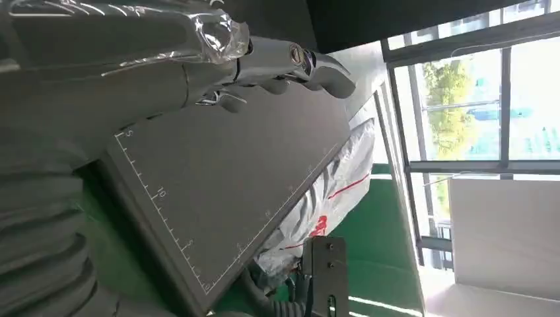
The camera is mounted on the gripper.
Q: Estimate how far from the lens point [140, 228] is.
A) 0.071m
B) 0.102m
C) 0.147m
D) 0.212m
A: D
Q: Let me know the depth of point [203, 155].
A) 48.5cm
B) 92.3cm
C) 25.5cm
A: C
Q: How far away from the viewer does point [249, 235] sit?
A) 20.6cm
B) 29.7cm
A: B
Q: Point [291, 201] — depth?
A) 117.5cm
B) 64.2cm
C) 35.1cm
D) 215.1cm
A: C
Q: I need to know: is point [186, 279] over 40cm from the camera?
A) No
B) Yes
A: A
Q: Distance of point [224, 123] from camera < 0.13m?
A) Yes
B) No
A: B
